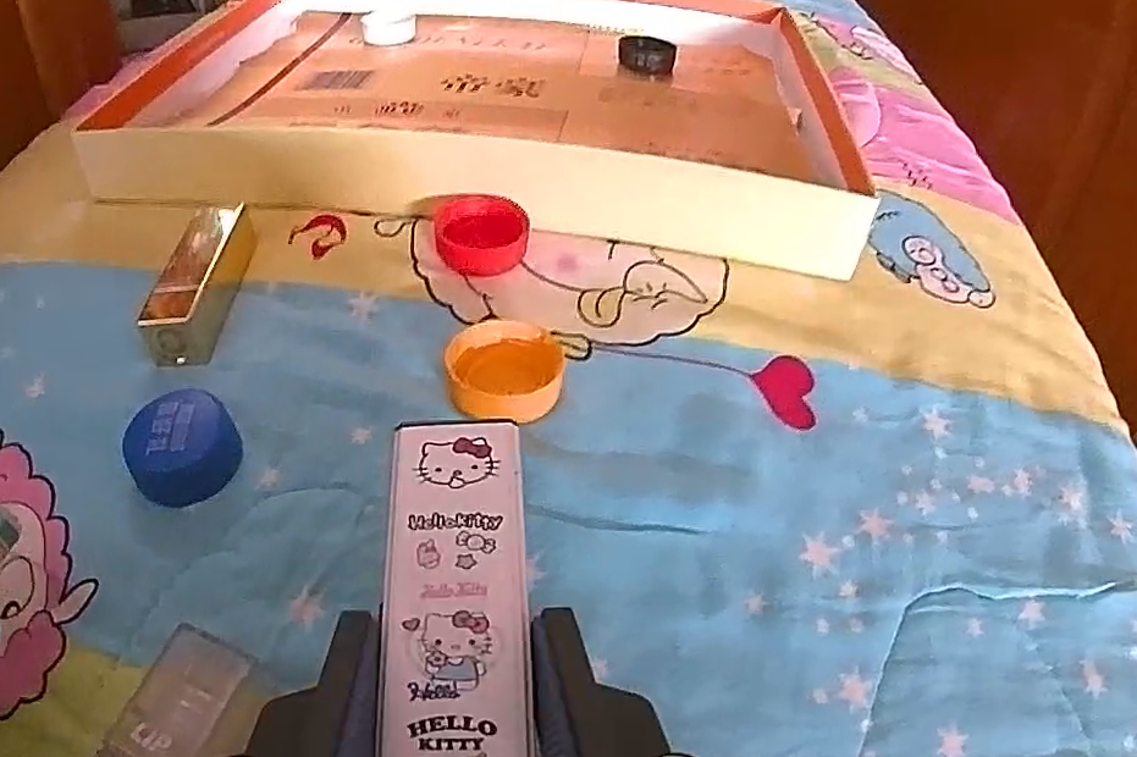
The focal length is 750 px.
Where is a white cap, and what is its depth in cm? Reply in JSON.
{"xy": [388, 27], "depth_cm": 36.4}
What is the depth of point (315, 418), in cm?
19.5
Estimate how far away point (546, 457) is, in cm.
18.5
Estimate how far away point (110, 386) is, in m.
0.206
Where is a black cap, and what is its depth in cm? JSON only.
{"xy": [646, 54], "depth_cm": 33.0}
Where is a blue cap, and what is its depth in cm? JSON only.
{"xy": [180, 447], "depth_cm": 17.4}
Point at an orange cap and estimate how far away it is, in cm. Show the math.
Pixel: (503, 368)
Endpoints: (444, 364), (564, 378)
Apparent size = √((564 − 444)² + (378 − 364)²) = 121 px
Physical size ≈ 3.1 cm
Depth = focal length × physical size ÷ apparent size = 750 × 3.1 ÷ 121 = 19.2 cm
